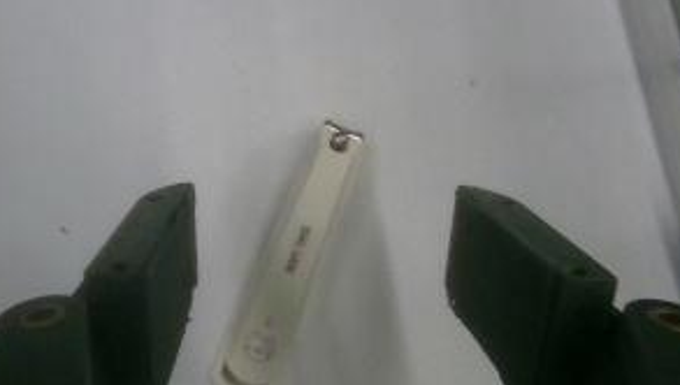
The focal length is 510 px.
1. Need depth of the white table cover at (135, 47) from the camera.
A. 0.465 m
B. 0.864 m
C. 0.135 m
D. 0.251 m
C
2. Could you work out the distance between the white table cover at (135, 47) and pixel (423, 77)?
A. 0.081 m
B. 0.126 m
A
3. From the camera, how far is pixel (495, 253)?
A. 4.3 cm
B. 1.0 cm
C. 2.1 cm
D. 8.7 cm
D
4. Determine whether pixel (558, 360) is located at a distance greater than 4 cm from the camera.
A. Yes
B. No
A
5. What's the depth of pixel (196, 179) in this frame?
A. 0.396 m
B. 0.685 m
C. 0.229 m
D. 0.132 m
D
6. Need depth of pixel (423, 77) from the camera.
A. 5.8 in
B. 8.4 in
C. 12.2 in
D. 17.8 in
A
